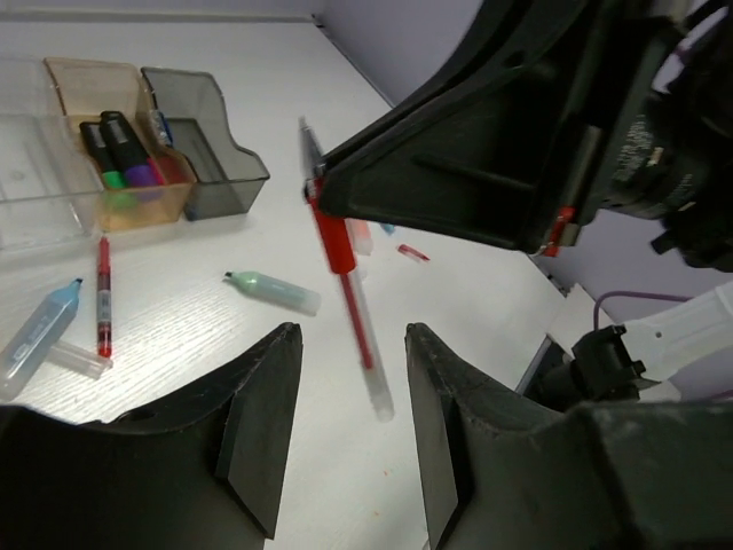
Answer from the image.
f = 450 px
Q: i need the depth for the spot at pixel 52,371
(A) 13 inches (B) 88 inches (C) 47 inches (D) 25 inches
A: A
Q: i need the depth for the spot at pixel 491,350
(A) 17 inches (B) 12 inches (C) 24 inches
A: C
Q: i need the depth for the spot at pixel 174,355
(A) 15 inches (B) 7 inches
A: A
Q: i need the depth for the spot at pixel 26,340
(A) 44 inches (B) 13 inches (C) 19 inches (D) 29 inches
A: B
